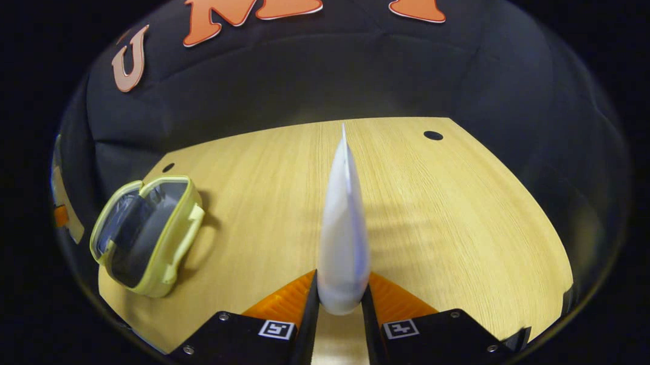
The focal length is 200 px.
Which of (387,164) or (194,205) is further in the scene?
(387,164)

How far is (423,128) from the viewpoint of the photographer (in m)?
0.519

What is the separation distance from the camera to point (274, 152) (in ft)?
1.651

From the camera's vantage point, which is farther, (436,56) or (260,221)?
(436,56)

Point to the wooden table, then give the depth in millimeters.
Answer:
(444, 219), 277 millimeters

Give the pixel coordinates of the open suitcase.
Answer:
(146,235)

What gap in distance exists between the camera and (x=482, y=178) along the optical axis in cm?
33.7

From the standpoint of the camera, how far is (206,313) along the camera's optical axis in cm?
18.8

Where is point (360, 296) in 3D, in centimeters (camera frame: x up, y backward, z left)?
(-8.5, -10.6, -2.2)

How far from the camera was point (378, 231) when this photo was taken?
28.2cm

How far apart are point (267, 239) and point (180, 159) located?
566mm

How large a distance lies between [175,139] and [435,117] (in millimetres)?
954

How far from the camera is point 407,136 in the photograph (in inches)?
19.18

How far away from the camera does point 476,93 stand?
1.439 ft

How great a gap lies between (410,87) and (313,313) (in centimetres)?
61.3

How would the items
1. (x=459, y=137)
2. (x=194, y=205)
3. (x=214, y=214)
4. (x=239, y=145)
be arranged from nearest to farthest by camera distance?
(x=194, y=205) → (x=214, y=214) → (x=459, y=137) → (x=239, y=145)

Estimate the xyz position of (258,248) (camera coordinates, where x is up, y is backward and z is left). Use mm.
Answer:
(-119, -282, 108)

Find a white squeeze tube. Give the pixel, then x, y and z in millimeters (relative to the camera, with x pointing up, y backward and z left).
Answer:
(342, 225), at (-27, -106, -10)

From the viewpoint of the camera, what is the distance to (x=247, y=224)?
0.323 metres

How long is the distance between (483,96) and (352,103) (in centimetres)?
46.4
